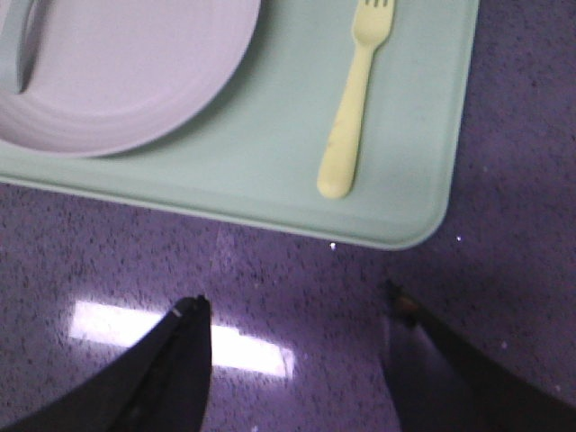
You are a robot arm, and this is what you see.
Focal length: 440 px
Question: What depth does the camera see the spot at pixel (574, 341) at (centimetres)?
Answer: 26.3

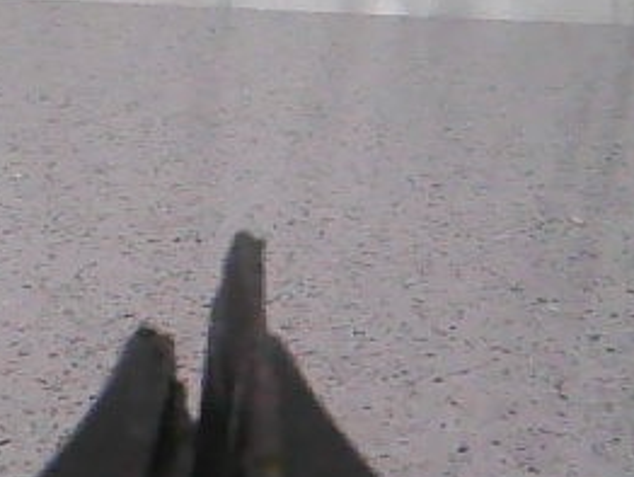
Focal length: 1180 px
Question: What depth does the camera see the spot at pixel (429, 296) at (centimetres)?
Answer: 39.0

